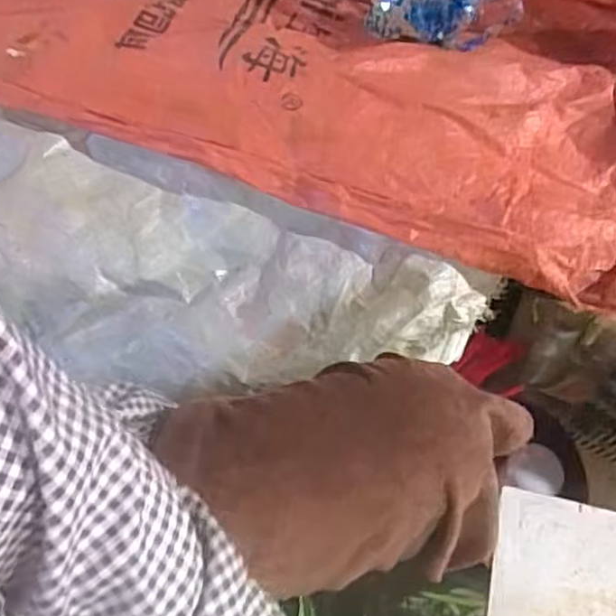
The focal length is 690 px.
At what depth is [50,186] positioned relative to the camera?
0.68 metres

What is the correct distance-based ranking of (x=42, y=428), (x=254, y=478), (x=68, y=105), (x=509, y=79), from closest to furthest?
1. (x=42, y=428)
2. (x=254, y=478)
3. (x=68, y=105)
4. (x=509, y=79)

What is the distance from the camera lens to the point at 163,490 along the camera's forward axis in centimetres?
39.5

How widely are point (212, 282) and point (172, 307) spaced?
4.4cm

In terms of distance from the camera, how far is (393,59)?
718 millimetres

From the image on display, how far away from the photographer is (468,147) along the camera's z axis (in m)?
0.69

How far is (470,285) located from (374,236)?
101 mm

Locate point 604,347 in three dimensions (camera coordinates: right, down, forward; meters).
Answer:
(0.319, 0.041, 0.728)

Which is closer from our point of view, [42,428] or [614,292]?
[42,428]

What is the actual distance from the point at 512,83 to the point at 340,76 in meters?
0.20

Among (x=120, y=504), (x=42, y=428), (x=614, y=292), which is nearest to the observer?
(x=42, y=428)

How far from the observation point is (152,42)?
73.4 cm

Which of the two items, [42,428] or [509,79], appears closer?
[42,428]

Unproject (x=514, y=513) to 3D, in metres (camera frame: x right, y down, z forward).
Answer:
(0.189, 0.185, 0.630)

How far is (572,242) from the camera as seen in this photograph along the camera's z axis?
63.0 cm

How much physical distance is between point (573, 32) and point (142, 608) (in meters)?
0.83

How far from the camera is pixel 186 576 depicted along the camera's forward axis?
38.8cm

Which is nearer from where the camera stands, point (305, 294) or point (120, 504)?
point (120, 504)

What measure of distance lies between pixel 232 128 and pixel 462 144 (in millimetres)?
236

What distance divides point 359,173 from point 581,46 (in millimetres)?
439

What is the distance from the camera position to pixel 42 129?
0.69 meters

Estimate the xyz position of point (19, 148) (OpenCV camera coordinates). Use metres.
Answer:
(-0.283, -0.159, 0.685)

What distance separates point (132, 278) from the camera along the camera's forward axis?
2.157ft
